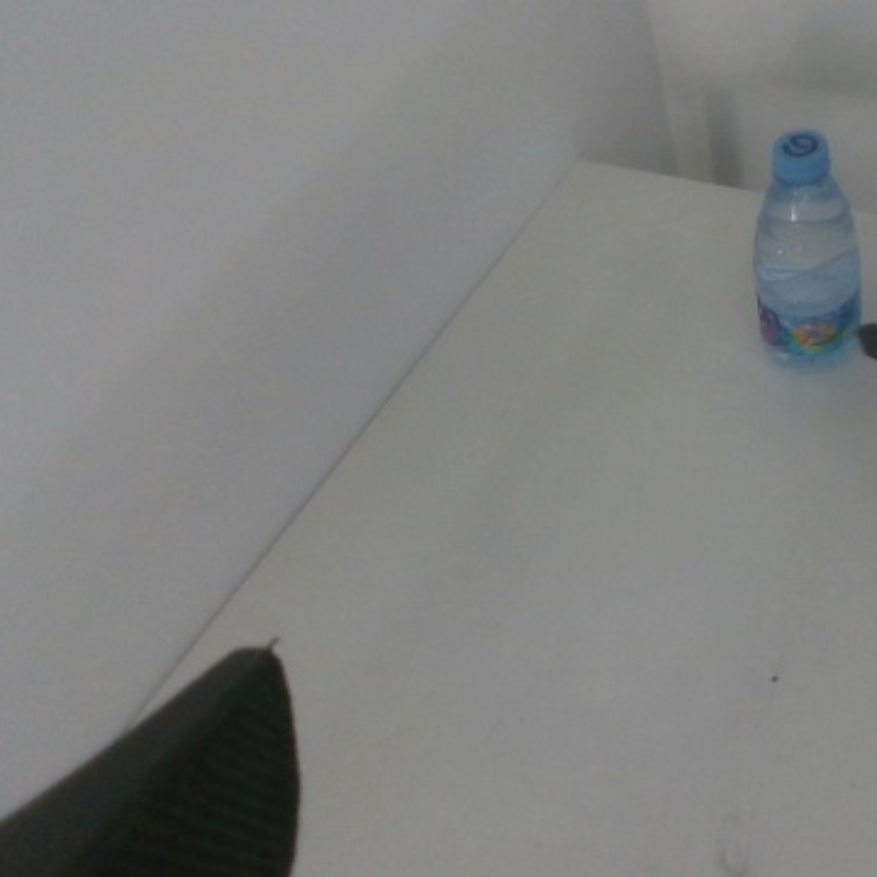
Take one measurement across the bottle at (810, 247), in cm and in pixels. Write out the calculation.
Physical size ≈ 5.7 cm
Edge pixels: (756, 247), (856, 247)
Size in pixels = 856 − 756 = 100 px
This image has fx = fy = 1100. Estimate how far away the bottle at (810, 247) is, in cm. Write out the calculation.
Distance = focal length × physical size / size in pixels = 1100 × 5.7 / 100 = 62.7 cm
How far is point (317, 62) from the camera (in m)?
0.646
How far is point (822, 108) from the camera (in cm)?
93.9
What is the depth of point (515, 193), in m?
0.857
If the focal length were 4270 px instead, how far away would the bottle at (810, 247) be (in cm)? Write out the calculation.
Distance = focal length × physical size / size in pixels = 4270 × 5.7 / 100 = 243.4 cm
